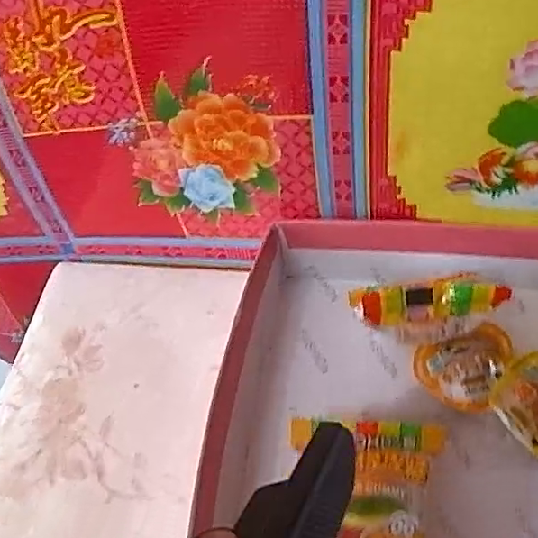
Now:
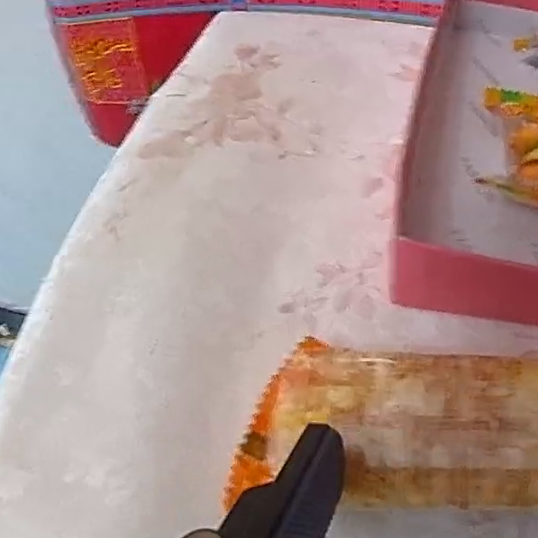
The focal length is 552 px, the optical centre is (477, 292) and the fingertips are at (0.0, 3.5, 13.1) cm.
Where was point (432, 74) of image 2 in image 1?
[234, 388]
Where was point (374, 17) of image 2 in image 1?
[203, 266]
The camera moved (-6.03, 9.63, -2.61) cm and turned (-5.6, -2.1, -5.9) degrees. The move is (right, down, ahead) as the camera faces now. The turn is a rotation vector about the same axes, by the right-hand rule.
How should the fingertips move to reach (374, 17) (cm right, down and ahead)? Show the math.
In image 1: (203, 266)
Lens distortion: too large to triangulate
Estimated depth ≈ 25.9 cm
Right of the camera ≈ -5.4 cm
Down from the camera ≈ -14.3 cm
Offset = (right, down, depth) - fingertips = (-5.4, -14.3, 25.9) - (0.0, 3.5, 13.1) = (-5.4, -17.8, 12.8) cm
Between the fingers? no
